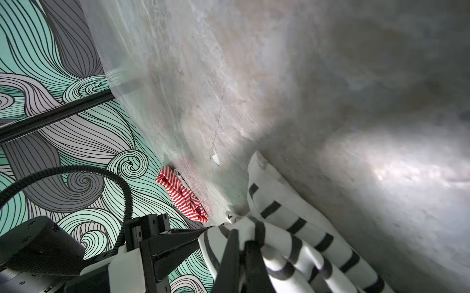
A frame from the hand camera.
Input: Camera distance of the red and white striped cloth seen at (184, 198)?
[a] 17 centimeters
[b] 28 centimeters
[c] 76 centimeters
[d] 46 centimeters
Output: [d]
